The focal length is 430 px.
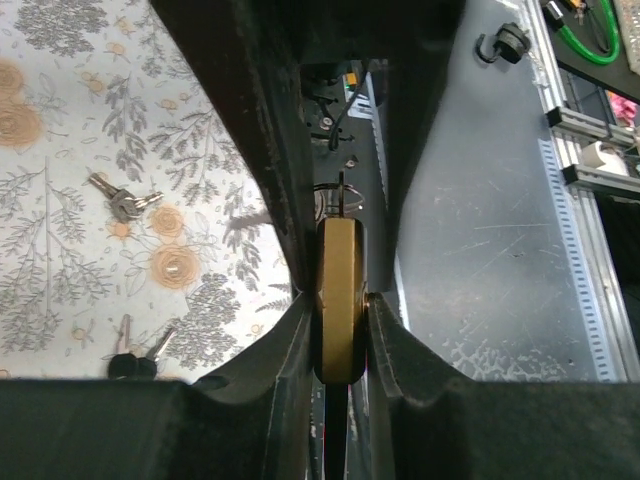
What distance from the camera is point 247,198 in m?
0.44

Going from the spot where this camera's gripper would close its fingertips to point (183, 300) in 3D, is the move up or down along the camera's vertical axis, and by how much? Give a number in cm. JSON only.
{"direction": "down", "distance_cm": 3.2}

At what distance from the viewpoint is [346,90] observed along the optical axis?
0.53 meters

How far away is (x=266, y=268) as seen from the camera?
0.42m

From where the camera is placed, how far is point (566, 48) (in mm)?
892

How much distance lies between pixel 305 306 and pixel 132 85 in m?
0.38

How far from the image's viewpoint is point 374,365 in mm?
83

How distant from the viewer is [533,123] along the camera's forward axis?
716 mm

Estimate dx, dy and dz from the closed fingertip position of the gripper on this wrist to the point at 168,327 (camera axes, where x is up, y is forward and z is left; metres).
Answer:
(-0.053, 0.219, 0.134)

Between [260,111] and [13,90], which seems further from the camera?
[13,90]

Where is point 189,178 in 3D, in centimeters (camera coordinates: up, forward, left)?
(5.8, 41.5, 12.3)

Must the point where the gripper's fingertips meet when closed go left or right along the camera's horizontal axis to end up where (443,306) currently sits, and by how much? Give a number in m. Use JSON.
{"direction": "right", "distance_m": 0.140}

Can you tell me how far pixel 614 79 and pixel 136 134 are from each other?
3.487 feet

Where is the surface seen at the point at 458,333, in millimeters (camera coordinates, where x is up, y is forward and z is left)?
(-112, 503, -166)

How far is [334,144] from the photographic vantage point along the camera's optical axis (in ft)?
1.62

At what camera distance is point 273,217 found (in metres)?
0.12

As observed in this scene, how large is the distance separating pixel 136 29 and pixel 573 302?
2.190ft

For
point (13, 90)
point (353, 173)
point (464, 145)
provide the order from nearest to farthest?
point (13, 90) < point (353, 173) < point (464, 145)

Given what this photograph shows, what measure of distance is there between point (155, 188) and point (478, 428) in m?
0.41

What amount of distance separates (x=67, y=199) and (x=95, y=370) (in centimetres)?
14.0

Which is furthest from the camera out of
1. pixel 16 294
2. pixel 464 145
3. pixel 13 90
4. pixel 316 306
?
pixel 464 145

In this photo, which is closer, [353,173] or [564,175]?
[353,173]

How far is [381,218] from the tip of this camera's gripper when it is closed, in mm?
359

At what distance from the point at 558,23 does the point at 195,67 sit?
41.48 inches

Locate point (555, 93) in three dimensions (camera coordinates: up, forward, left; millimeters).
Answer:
(274, 775, -441)

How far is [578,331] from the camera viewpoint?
23.94 inches

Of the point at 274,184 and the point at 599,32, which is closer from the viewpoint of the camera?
the point at 274,184
